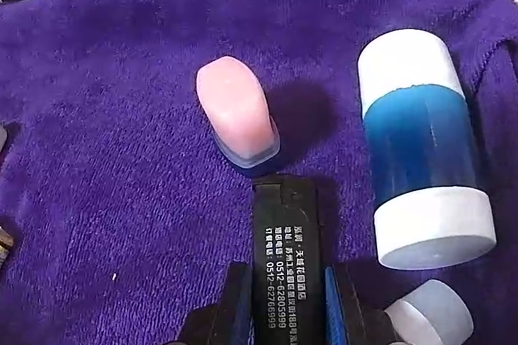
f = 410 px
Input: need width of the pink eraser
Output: About 19 mm.
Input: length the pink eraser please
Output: About 37 mm.
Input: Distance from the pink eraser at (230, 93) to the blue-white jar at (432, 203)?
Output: About 68 mm.
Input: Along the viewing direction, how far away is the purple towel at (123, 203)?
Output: About 146 mm.
